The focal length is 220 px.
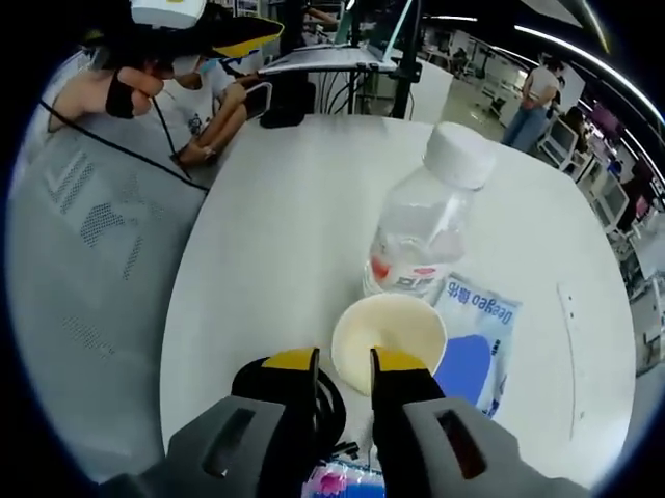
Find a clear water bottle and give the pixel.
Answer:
[424,230]

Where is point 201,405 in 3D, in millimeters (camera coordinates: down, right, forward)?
(155, -143, 146)

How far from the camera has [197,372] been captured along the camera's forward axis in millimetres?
165

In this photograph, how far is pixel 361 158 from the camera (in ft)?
1.140

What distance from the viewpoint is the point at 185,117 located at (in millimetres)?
415

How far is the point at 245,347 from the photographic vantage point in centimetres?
18.6

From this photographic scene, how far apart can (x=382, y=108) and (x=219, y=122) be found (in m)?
2.279

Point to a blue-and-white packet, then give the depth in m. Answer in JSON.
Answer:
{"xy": [476, 348], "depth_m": 0.181}

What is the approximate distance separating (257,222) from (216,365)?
180mm

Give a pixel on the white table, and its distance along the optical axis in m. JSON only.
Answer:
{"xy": [260, 228], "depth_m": 0.262}

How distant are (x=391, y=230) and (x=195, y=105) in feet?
2.310

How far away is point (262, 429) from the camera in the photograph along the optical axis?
4.8cm

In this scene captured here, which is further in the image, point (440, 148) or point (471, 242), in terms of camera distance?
point (471, 242)

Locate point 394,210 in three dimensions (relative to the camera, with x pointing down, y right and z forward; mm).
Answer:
(-24, 30, 121)

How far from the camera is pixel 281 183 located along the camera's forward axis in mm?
307

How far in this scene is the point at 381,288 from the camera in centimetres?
15.6

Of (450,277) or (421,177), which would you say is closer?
(421,177)

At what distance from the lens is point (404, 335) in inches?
5.00

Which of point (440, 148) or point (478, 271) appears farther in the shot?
point (478, 271)

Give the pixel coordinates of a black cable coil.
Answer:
(330, 407)

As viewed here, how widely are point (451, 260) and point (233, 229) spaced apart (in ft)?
0.825
